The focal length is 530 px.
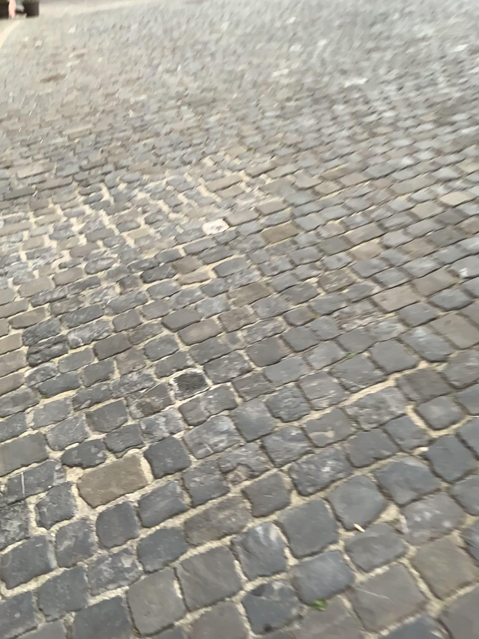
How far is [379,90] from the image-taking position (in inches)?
171

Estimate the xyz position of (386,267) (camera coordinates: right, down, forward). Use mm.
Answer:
(640, -221, 2324)

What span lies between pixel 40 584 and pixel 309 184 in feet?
7.94

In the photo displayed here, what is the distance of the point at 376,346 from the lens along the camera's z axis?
195 centimetres

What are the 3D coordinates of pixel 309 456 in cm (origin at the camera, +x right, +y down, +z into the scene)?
(21, 42, 161)

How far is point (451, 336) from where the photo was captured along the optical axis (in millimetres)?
1929

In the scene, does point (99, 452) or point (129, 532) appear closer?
point (129, 532)

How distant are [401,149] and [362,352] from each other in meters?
1.89

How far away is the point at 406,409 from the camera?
5.57ft

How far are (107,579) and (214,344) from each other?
3.07ft

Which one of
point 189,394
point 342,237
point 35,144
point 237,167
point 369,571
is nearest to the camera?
point 369,571

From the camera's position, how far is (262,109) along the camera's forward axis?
4.33 m

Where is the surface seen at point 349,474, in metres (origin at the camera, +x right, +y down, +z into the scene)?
(0.32, 0.46, 1.55)

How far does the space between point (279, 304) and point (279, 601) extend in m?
1.19

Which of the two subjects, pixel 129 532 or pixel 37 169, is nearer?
pixel 129 532

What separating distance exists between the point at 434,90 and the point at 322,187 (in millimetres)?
1902

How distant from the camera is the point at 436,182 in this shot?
2904 mm

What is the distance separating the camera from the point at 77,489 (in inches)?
63.6

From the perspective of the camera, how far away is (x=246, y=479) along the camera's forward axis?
5.17 feet

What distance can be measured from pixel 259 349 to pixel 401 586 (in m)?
0.96

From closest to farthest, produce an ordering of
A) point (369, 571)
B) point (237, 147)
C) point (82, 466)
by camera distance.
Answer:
point (369, 571)
point (82, 466)
point (237, 147)

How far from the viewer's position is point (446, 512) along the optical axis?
1418 millimetres
